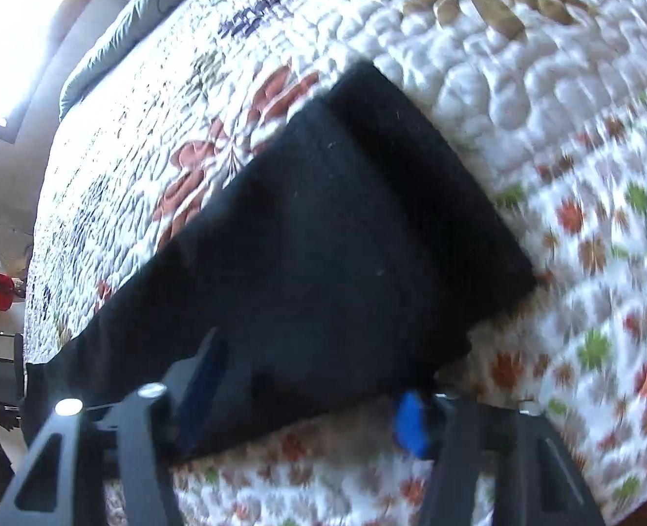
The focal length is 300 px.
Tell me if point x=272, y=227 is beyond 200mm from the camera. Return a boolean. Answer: false
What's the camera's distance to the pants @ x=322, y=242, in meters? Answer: ~0.107m
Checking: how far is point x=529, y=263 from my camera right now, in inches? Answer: ~3.2in
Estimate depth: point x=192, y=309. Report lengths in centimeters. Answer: ~13.7cm
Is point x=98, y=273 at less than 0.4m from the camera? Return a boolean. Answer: true
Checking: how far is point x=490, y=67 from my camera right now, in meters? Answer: ~0.097m
